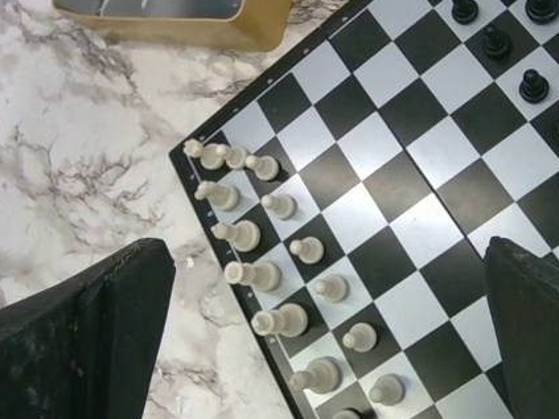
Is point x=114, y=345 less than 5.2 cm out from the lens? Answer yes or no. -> no
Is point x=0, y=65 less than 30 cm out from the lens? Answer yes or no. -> no
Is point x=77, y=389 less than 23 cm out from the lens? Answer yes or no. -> yes
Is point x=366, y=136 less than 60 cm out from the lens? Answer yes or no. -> yes
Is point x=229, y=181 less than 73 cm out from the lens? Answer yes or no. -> yes
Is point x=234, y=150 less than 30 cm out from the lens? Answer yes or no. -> no
